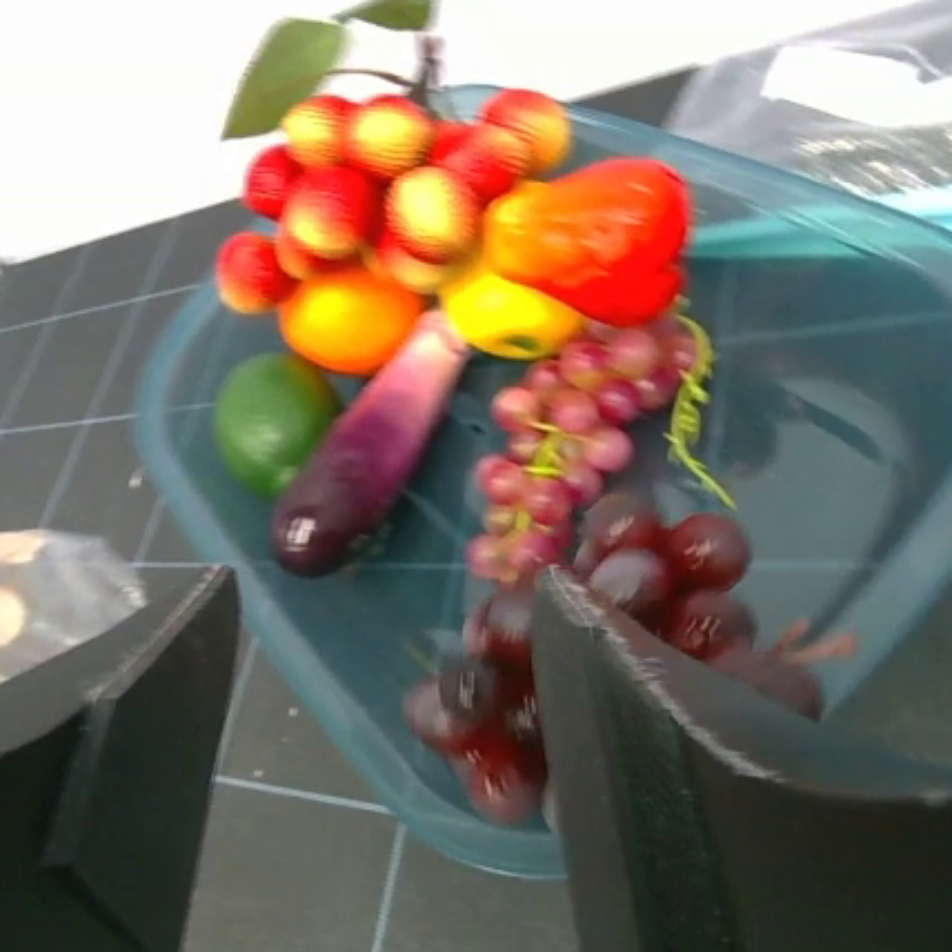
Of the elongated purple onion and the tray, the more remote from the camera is the elongated purple onion.
